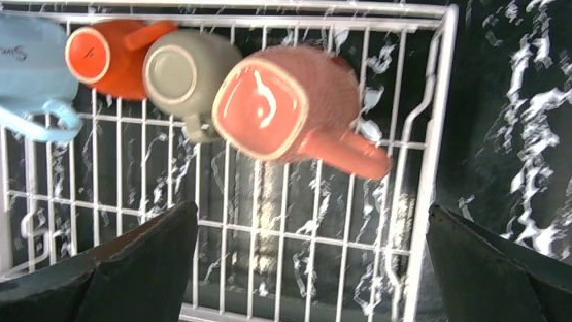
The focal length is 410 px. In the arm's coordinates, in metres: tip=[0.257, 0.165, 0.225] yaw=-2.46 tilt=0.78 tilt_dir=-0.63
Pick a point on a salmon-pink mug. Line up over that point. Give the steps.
Salmon-pink mug: pixel (288, 102)
Going straight down, the gripper lands at: (350, 177)
Offset right in the image ≈ -0.027 m
Offset up in the image ≈ 0.043 m
Image right, in the arm's axes = (cos(yaw), sin(yaw)) = (cos(-2.46), sin(-2.46)) = (-0.777, -0.630)
Image up, in the arm's axes = (-sin(yaw), cos(yaw)) = (0.630, -0.777)
Move = offset right * image right + offset up * image up = -0.027 * (-0.777, -0.630) + 0.043 * (0.630, -0.777) = (0.048, -0.016) m
New position = tip + move = (0.257, 0.165) + (0.048, -0.016) = (0.305, 0.149) m
Length of the move = sqrt(0.048^2 + (-0.016)^2) = 0.051 m
Lined up already (within 0.02 m)? 0.051 >= 0.02, so no
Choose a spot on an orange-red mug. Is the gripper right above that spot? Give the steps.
Orange-red mug: pixel (105, 51)
Going straight down, the gripper lands at: (350, 177)
Offset right in the image ≈ -0.174 m
Offset up in the image ≈ 0.084 m
Image right, in the arm's axes = (cos(yaw), sin(yaw)) = (cos(-2.46), sin(-2.46)) = (-0.777, -0.630)
Image up, in the arm's axes = (-sin(yaw), cos(yaw)) = (0.630, -0.777)
Move = offset right * image right + offset up * image up = -0.174 * (-0.777, -0.630) + 0.084 * (0.630, -0.777) = (0.188, 0.044) m
New position = tip + move = (0.257, 0.165) + (0.188, 0.044) = (0.445, 0.209) m
Length of the move = sqrt(0.188^2 + 0.044^2) = 0.193 m
Lined up (within 0.02 m)? 0.193 >= 0.02, so no
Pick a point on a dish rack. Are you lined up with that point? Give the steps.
Dish rack: pixel (47, 187)
Going straight down, the gripper lands at: (350, 177)
Offset right in the image ≈ -0.354 m
Offset up in the image ≈ -0.039 m
Image right, in the arm's axes = (cos(yaw), sin(yaw)) = (cos(-2.46), sin(-2.46)) = (-0.777, -0.630)
Image up, in the arm's axes = (-sin(yaw), cos(yaw)) = (0.630, -0.777)
Move = offset right * image right + offset up * image up = -0.354 * (-0.777, -0.630) + (-0.039) * (0.630, -0.777) = (0.250, 0.253) m
New position = tip + move = (0.257, 0.165) + (0.250, 0.253) = (0.507, 0.418) m
Length of the move = sqrt(0.250^2 + 0.253^2) = 0.356 m
Lined up (within 0.02 m)? 0.356 >= 0.02, so no
